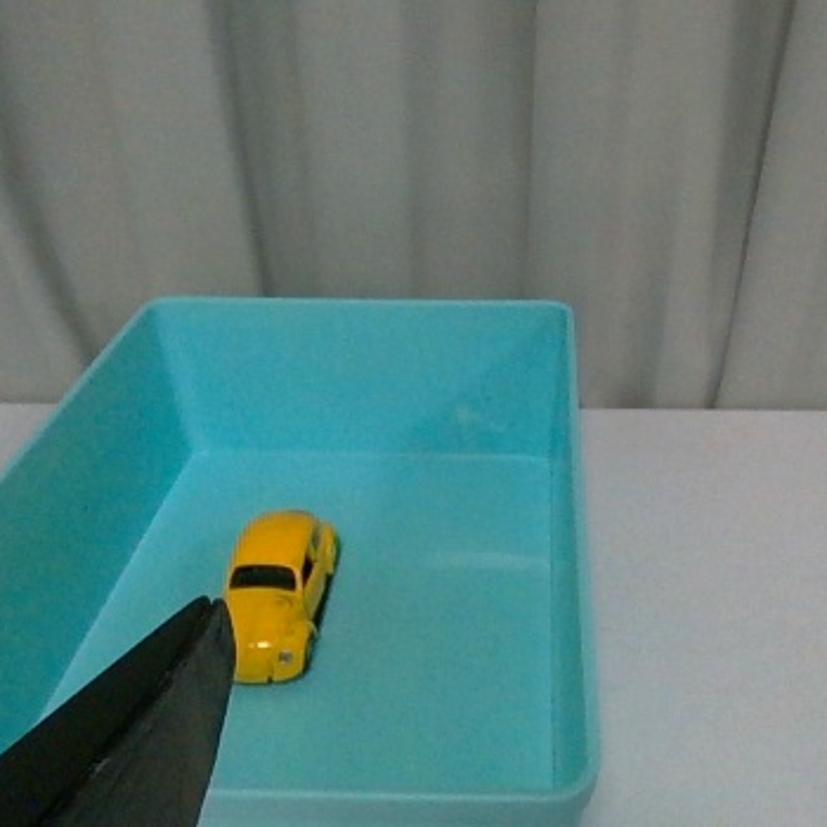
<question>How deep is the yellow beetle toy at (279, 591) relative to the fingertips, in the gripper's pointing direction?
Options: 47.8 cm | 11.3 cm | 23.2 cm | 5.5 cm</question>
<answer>23.2 cm</answer>
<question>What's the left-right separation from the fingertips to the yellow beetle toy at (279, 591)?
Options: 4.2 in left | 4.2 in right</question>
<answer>4.2 in left</answer>
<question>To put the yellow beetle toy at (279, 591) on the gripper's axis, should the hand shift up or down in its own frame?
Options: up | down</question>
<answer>down</answer>
